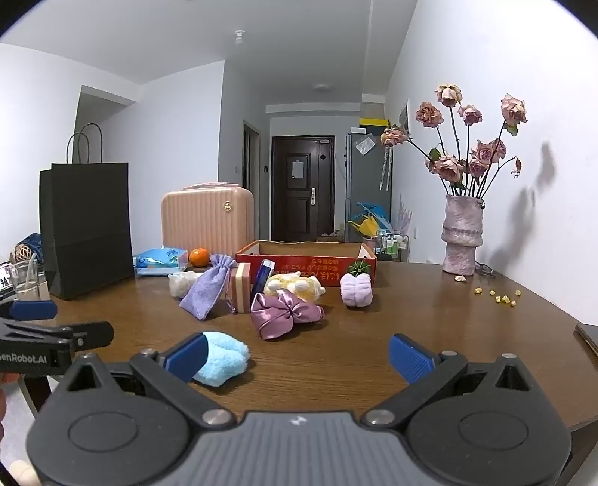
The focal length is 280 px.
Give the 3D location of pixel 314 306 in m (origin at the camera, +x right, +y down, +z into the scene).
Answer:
(0.023, 0.058, 0.437)

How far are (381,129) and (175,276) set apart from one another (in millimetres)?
3317

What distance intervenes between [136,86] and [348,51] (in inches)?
111.14

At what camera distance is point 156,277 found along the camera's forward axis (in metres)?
0.698

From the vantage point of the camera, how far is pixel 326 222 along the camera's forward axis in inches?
201.06

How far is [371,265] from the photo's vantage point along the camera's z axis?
62.0 centimetres

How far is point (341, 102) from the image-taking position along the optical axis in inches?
166.11

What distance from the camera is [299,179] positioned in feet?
16.328

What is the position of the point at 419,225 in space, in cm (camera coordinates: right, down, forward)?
(91.0, -33.9, 196.7)

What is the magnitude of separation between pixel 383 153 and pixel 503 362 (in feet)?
11.263

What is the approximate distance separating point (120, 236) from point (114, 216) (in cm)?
5.8

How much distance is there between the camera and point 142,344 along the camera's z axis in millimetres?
359

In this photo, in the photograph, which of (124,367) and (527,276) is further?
(527,276)

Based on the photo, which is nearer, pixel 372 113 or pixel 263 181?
pixel 372 113

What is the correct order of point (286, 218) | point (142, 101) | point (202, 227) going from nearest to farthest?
point (202, 227) < point (142, 101) < point (286, 218)

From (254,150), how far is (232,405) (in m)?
4.512

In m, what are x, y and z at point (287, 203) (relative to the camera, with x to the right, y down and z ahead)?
(-0.240, -1.239, 5.119)

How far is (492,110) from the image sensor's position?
0.731 meters

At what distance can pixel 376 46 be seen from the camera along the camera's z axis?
2047mm

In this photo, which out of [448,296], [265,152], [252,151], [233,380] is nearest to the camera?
[233,380]

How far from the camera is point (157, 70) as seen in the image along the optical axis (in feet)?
8.114

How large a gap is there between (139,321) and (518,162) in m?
0.978

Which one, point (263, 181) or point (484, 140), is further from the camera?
point (263, 181)
